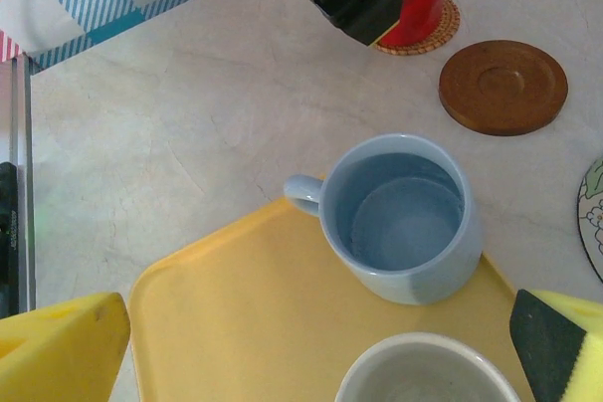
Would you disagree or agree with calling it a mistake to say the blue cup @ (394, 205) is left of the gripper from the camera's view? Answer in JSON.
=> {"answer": "agree"}
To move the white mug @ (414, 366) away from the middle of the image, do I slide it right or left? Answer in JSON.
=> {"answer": "right"}
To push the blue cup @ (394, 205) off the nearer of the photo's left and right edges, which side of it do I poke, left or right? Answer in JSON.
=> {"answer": "left"}
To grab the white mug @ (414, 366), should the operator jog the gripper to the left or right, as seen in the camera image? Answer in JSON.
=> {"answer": "right"}
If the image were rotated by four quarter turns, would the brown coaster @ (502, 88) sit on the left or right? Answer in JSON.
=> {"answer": "right"}
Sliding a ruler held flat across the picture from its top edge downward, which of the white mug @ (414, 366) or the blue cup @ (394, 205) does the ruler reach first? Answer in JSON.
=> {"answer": "the blue cup"}
